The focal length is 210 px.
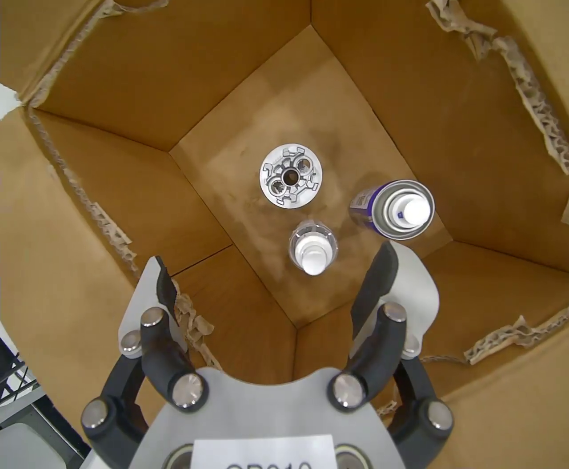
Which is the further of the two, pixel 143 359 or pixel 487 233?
pixel 487 233

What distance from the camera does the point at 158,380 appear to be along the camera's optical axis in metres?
0.063

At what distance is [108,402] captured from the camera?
63 millimetres

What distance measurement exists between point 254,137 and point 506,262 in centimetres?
26.8

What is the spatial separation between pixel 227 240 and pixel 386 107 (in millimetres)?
222

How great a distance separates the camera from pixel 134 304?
9.0 centimetres

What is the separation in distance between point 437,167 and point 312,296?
19.4 centimetres

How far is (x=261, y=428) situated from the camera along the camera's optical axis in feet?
0.165

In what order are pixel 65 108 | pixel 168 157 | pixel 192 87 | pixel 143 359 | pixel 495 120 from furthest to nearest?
1. pixel 168 157
2. pixel 192 87
3. pixel 65 108
4. pixel 495 120
5. pixel 143 359

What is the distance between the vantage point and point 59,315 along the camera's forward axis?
0.442ft

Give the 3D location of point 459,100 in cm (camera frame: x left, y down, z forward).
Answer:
(-11.1, -8.1, 12.1)

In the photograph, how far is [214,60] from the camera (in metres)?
0.190

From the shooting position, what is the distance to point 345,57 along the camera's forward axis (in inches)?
8.12

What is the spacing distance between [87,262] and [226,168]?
174mm

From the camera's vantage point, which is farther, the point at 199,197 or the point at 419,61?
the point at 199,197

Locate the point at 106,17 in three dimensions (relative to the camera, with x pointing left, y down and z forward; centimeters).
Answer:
(10.0, -12.7, 11.1)

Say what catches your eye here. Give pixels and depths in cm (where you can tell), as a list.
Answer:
- upright spray can [403, 209]: 14.1 cm
- small clear bottle [314, 249]
- flat metal disc [290, 181]: 20.8 cm

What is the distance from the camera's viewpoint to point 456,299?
16.3 cm
